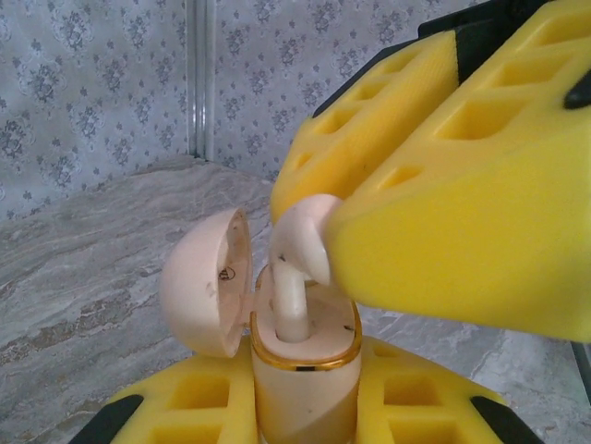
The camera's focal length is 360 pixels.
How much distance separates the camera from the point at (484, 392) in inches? 2.5 inches.
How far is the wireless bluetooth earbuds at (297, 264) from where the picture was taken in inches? 2.4 inches.
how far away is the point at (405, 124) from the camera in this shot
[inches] 3.2 inches.
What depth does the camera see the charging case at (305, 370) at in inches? 2.4 inches.
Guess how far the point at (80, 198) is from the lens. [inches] 21.9 inches.
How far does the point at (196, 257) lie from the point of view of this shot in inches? 2.7 inches.
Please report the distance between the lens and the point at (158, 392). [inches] 2.5 inches.
